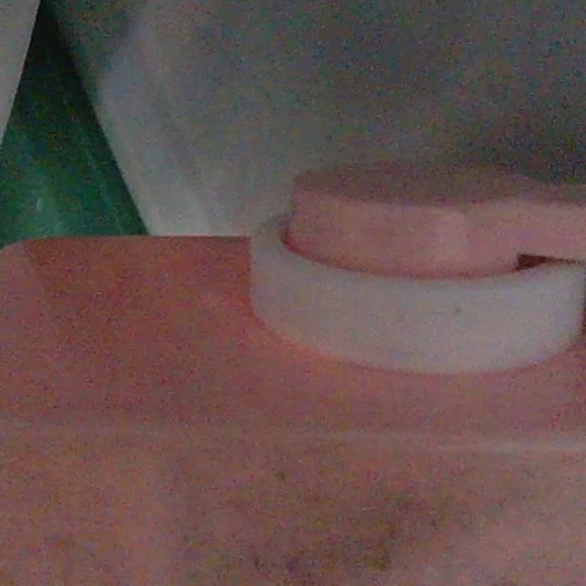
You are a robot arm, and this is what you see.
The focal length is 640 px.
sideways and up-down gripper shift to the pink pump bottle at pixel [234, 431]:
left by 0.1 centimetres, up by 3.5 centimetres
